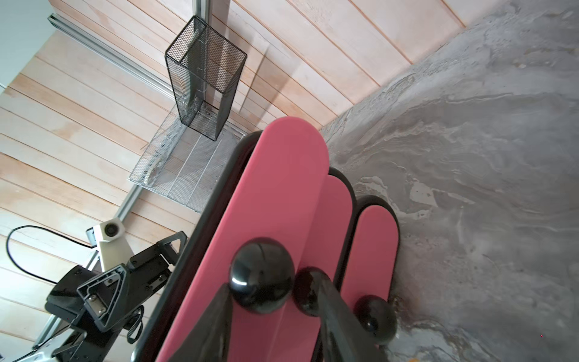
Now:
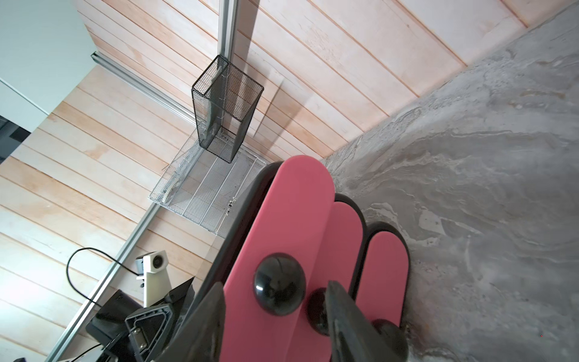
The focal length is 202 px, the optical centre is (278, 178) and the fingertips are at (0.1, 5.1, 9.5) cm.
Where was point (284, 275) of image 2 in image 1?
[268, 265]
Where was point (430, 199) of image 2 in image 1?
[422, 170]
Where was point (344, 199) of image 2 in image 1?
[334, 173]
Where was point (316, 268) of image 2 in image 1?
[305, 251]
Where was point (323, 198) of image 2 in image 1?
[316, 170]
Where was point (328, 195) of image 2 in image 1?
[322, 167]
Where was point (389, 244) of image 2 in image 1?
[380, 217]
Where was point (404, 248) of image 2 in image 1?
[394, 222]
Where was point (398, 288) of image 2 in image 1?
[387, 263]
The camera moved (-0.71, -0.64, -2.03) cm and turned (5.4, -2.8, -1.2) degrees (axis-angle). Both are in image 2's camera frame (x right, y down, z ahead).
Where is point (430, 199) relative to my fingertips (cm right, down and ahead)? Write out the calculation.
Same point in image 1: (422, 170)
Lens distortion: small
With the camera's turn undone = (422, 170) rotated by (-5.4, 2.8, 1.2) degrees = (438, 192)
Parallax in x = 438 - 430 = 8 px, too small to triangulate
Depth ≈ 23.4 cm
Right of the camera ≈ 17.8 cm
Down from the camera ≈ 2.2 cm
From the fingertips = (right, down, depth) - fingertips = (17.8, 2.2, 23.4) - (0.1, 5.1, 9.5) = (17.7, -2.9, 13.9) cm
Between the fingers? no
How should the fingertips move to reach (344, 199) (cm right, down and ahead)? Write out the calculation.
Same point in image 1: (334, 173)
Lens distortion: small
With the camera's turn undone = (334, 173) rotated by (-5.4, 2.8, 1.2) degrees = (345, 193)
Parallax in y = 193 - 199 = -6 px, too small to triangulate
Depth ≈ 19.2 cm
Right of the camera = (x - centre x) * depth / focal length = (344 - 278) * 19.2 / 202 = 6.3 cm
Down from the camera = (y - centre y) * depth / focal length = (199 - 178) * 19.2 / 202 = 2.0 cm
From the fingertips = (right, down, depth) - fingertips = (6.3, 2.0, 19.2) - (0.1, 5.1, 9.5) = (6.2, -3.1, 9.7) cm
Between the fingers? no
